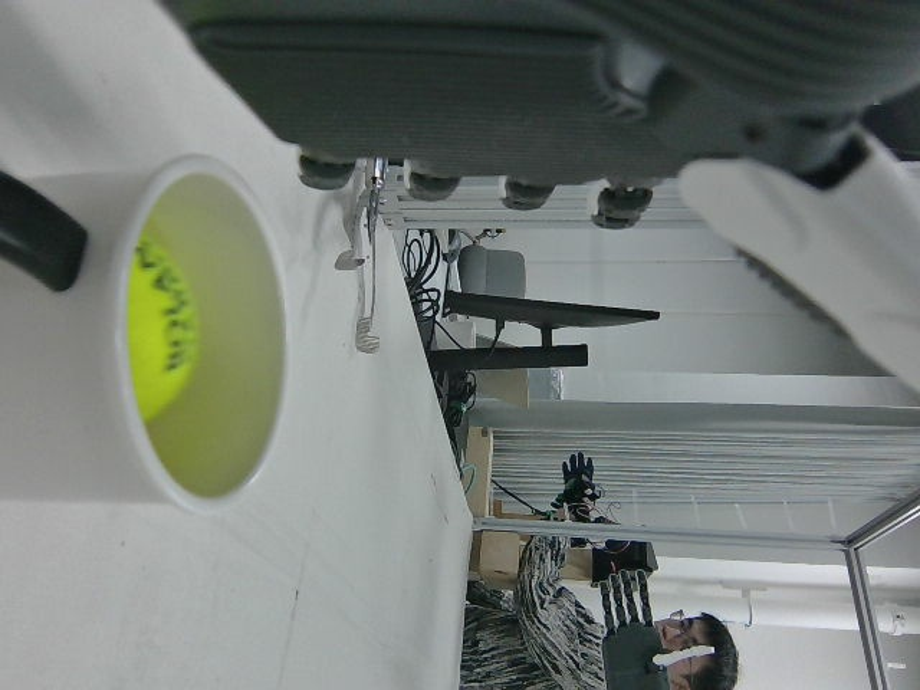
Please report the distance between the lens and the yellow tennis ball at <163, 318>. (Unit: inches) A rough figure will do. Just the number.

8

